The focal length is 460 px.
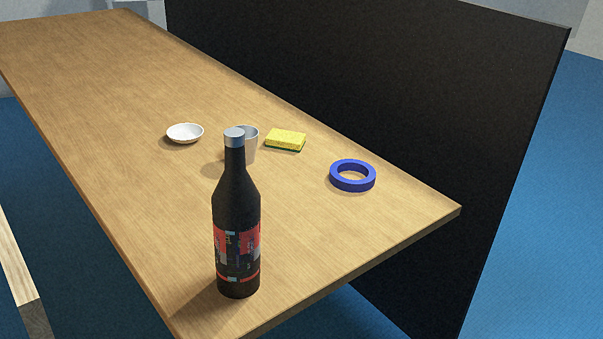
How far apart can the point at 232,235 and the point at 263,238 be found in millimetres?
215

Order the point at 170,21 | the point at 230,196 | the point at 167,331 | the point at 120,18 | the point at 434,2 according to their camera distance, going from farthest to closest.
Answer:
the point at 170,21 > the point at 120,18 > the point at 167,331 > the point at 434,2 > the point at 230,196

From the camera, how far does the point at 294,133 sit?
1233mm

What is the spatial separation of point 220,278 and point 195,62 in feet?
3.675

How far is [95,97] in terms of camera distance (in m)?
1.417

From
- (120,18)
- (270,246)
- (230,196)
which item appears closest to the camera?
(230,196)

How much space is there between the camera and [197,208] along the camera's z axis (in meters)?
0.987

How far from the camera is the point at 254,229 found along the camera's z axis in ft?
2.372

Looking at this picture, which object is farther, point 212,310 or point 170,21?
point 170,21

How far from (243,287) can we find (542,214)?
6.670 feet

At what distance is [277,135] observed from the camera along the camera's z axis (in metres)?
1.218

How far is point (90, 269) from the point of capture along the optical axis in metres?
1.860

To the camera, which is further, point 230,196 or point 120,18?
point 120,18

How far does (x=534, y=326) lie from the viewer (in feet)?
5.700

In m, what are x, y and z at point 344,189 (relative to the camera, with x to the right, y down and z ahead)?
(0.098, 0.046, 1.067)

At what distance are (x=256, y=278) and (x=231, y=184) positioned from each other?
0.196 m

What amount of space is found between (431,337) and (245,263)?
1.068m

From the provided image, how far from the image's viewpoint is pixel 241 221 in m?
0.697

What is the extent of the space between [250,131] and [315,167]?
183 millimetres

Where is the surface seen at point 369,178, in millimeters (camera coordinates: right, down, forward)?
(157, 21, 1076)

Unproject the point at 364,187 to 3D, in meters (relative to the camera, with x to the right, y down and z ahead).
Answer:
(0.144, 0.041, 1.064)

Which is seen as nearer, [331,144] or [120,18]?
[331,144]

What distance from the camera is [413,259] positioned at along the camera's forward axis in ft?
5.004
